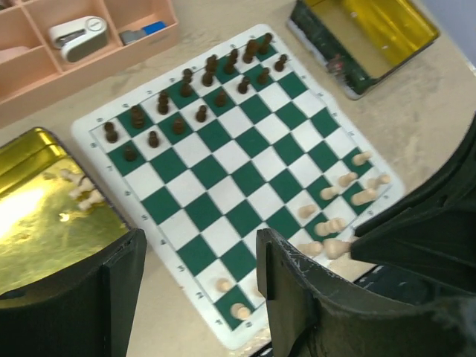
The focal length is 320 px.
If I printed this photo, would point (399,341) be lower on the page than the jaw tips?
yes
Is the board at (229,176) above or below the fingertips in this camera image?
above
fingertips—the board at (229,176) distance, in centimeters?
26.6 centimeters
